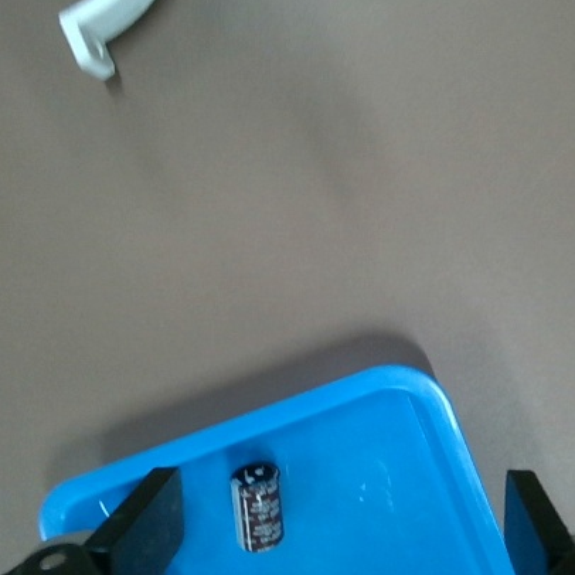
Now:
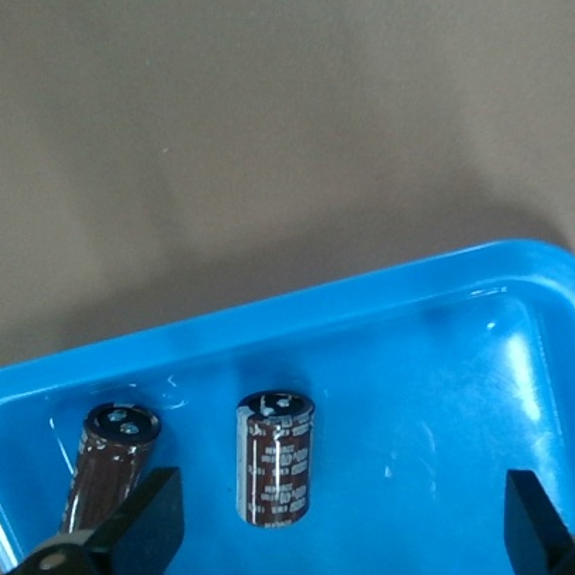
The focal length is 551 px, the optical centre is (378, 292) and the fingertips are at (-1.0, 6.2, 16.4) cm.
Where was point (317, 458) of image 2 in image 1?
[286, 504]
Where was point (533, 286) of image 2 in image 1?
[404, 389]
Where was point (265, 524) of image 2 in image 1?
[257, 550]
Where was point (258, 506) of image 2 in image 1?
[252, 539]
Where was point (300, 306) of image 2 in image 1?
[263, 420]
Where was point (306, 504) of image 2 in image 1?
[282, 533]
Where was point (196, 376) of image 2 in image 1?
[198, 463]
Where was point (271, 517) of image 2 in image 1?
[261, 545]
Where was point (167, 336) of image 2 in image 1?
[177, 446]
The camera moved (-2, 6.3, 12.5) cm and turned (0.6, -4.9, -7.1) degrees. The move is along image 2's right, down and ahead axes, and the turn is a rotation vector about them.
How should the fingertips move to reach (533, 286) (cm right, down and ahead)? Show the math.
Match in image 1: (404, 389)
Lens distortion: small
With the camera's turn undone = (404, 389) rotated by (-0.6, 4.9, 7.1) degrees = (439, 401)
Parallax in y = 401 - 286 = 115 px
Pixels from centre = 401 - 292 = 109 px
Depth = (focal length × move down - pixels from centre × move ahead) / parallax = (551 × 6.3 - 109 × 12.5) / 115 = (3471.3 - 1362.5) / 115 = 2108.8 / 115 = 18.3 cm
Right of the camera = (x - centre x) × depth / focal length = (533 - 378) × 18.3 / 551 = 5.1 cm
Down from the camera = (y - centre y) × depth / focal length = (286 - 292) × 18.3 / 551 = -0.2 cm
From the fingertips = (right, down, depth) - fingertips = (5.1, -0.2, 18.3) - (-1.0, 6.2, 16.4) = (6.1, -6.4, 1.9) cm
Between the fingers? no
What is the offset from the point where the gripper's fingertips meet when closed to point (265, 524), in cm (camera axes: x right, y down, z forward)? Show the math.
Match in image 1: (257, 550)
Lens distortion: small, but there's too little parallax to triangulate reliably
Depth ≈ 21.0 cm
Right of the camera = (x - centre x) × depth / focal length = (265 - 378) × 21.0 / 551 = -4.3 cm
Down from the camera = (y - centre y) × depth / focal length = (524 - 292) × 21.0 / 551 = 8.8 cm
From the fingertips = (right, down, depth) - fingertips = (-4.3, 8.8, 21.0) - (-1.0, 6.2, 16.4) = (-3.3, 2.6, 4.6) cm
Between the fingers? no
